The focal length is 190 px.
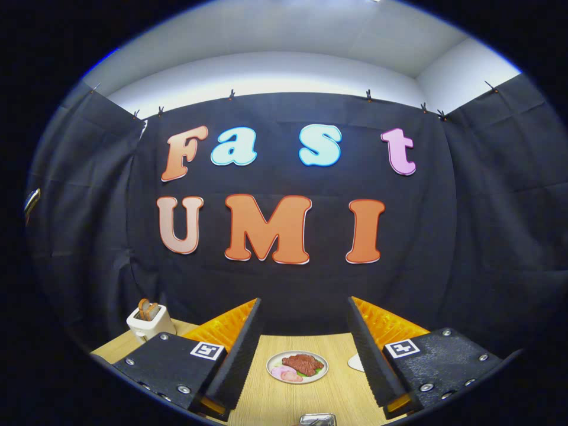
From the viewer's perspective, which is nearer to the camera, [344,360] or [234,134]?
[344,360]

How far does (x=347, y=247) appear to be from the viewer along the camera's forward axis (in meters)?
0.77

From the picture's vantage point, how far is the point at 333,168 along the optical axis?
78.7cm

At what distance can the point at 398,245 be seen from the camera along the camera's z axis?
73.1 cm

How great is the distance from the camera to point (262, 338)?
0.68 m

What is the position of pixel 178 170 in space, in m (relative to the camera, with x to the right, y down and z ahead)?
(-0.565, -0.259, 0.902)

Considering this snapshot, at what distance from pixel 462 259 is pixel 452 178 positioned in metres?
0.47

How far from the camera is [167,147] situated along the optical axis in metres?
0.92

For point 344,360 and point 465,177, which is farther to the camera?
point 465,177

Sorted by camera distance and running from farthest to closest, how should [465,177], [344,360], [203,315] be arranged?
[203,315], [465,177], [344,360]

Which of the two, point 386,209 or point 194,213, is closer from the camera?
point 386,209

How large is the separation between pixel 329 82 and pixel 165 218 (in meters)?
1.25

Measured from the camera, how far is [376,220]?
2.463ft

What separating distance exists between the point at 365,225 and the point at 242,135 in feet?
2.45

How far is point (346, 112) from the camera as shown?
78.6 cm

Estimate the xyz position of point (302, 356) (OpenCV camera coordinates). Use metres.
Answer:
(0.044, 0.581, 0.503)

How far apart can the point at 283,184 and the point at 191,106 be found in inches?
34.34

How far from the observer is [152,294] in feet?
2.86

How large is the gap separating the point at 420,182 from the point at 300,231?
0.61 m

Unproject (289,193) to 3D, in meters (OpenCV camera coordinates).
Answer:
(0.023, -0.096, 0.812)

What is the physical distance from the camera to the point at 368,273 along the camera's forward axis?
0.75 meters

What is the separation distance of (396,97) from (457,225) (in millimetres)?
902

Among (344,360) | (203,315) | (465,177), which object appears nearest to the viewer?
(344,360)
